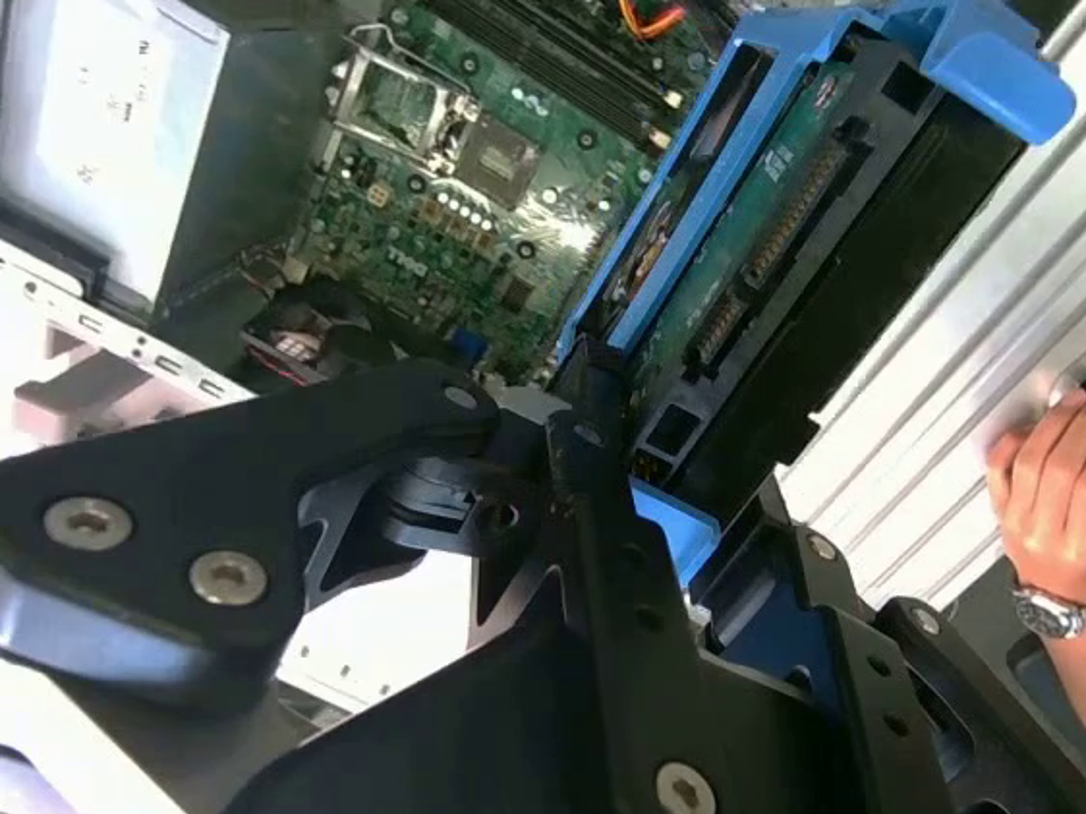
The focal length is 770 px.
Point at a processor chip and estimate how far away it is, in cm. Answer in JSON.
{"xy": [499, 159], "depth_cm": 44.2}
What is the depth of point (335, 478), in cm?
9.0
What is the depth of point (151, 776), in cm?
6.1
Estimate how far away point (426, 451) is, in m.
0.104
